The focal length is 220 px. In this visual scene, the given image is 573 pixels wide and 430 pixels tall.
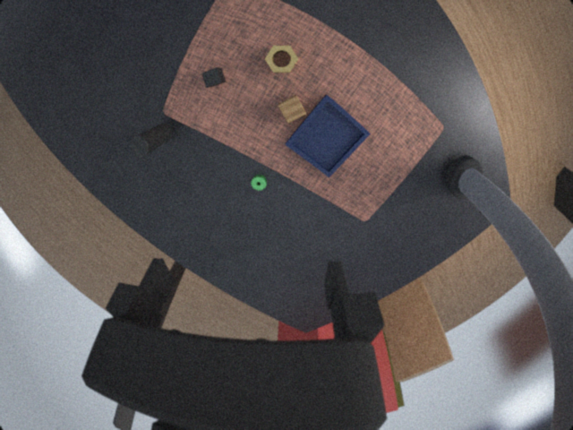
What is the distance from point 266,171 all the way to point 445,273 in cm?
244.3

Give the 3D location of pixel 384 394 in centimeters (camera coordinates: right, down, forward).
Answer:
(61.0, 111.7, 95.9)

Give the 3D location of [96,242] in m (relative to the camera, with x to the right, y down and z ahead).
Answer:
(-2.094, 0.301, 1.787)

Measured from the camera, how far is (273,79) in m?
0.28

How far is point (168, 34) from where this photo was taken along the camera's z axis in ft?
0.74

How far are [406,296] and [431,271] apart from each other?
0.36 metres

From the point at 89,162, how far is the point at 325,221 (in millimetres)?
536

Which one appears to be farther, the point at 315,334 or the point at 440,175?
the point at 315,334

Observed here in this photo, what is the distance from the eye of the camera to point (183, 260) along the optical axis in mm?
496

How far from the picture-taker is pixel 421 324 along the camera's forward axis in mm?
1569

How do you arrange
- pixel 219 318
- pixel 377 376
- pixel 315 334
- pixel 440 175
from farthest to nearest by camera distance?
pixel 219 318
pixel 315 334
pixel 440 175
pixel 377 376

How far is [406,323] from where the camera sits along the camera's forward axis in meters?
1.69

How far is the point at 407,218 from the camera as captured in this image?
40.9 centimetres

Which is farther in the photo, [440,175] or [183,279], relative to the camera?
[183,279]

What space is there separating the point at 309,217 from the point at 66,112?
58.7 centimetres

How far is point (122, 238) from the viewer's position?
5.656ft

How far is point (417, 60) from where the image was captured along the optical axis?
241 millimetres
